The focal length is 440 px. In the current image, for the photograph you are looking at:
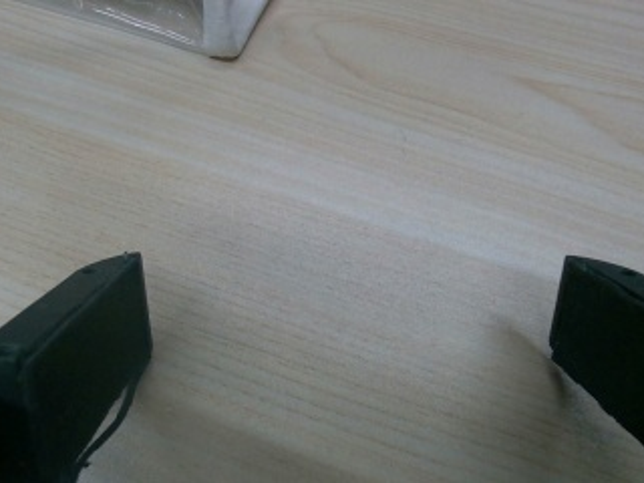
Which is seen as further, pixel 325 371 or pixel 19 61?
pixel 19 61

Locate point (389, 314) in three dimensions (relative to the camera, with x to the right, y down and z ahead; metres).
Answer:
(0.016, 0.018, 0.107)

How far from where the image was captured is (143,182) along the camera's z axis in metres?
0.120

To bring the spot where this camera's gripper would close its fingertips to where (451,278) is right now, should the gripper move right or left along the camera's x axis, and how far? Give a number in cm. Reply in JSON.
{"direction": "right", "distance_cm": 2.7}

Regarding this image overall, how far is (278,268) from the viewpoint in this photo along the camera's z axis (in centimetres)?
11.0

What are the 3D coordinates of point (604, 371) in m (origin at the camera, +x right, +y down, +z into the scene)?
(0.048, 0.022, 0.075)

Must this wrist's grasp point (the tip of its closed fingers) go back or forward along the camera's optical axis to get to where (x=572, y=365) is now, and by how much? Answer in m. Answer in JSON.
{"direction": "back", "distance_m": 0.026}

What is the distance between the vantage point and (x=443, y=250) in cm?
11.5

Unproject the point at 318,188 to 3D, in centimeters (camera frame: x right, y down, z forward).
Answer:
(-0.1, -1.5, 12.2)

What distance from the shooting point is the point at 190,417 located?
3.67 inches

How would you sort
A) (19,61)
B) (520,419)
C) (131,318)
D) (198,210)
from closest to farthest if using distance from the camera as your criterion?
1. (131,318)
2. (520,419)
3. (198,210)
4. (19,61)

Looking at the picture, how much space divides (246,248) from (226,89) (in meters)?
0.057

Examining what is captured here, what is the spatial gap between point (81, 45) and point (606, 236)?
0.565 feet

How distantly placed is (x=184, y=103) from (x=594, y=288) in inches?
4.65

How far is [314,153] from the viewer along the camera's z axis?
12.8 cm

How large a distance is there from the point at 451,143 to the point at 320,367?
77 millimetres

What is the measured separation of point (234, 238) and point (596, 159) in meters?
0.110

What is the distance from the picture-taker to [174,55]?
14.4 centimetres

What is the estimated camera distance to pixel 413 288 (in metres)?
0.110

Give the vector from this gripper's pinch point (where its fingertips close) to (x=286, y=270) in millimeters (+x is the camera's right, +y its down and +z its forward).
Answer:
(-15, 1, -2)

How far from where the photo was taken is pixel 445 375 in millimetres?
101

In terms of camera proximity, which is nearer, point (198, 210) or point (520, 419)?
point (520, 419)

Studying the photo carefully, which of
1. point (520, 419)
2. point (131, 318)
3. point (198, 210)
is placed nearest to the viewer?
point (131, 318)

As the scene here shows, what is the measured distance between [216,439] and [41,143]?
0.320 ft

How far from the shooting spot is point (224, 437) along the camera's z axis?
9.2 centimetres

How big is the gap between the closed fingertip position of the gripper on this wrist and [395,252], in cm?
1.4

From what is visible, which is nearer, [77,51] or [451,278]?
[451,278]
